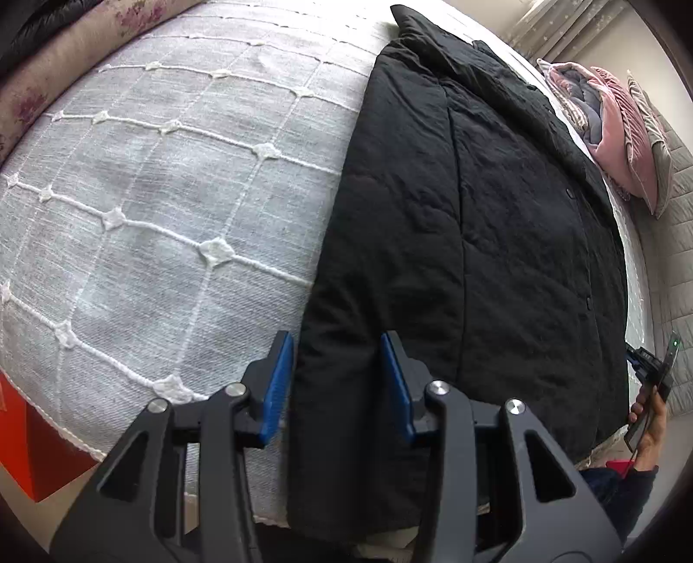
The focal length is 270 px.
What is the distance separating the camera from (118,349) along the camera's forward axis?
93mm

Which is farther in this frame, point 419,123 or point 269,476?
point 419,123

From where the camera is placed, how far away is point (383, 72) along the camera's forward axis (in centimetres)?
19.9

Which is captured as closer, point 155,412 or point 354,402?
point 155,412

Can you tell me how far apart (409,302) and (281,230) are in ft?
0.246

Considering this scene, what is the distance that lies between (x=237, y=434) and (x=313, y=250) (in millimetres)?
97

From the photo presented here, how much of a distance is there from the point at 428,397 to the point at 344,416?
49 millimetres

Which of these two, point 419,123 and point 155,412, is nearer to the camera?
point 155,412

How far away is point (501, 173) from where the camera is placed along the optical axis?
0.198 meters

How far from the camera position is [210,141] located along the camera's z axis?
13.7 centimetres

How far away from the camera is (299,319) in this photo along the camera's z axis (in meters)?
0.126

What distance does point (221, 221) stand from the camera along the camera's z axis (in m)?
0.127

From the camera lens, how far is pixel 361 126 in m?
0.162

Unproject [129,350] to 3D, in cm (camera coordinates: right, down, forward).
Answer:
(-9.7, 3.6, 9.5)

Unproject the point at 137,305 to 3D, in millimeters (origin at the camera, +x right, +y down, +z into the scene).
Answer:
(-96, 15, 102)

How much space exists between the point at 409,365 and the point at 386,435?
0.149 ft

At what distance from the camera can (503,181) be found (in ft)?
0.642

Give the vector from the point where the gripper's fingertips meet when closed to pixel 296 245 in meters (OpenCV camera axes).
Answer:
(-0.020, -0.050, 0.006)

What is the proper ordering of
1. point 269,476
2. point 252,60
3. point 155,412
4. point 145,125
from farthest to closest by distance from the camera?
point 252,60 > point 145,125 > point 269,476 > point 155,412

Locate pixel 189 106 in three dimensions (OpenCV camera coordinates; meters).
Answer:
(-0.102, -0.118, 0.139)

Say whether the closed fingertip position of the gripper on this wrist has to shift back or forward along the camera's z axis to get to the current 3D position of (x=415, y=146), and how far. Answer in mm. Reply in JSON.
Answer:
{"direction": "forward", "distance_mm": 39}

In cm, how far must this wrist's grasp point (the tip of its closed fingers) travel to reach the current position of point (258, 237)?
6.7

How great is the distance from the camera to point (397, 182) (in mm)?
152

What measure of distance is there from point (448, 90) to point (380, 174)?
0.185 metres

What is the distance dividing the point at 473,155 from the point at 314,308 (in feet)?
0.618

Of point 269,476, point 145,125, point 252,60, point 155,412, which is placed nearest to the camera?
point 155,412

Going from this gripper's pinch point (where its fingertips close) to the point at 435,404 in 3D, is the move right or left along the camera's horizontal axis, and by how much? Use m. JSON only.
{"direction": "right", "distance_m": 0.031}
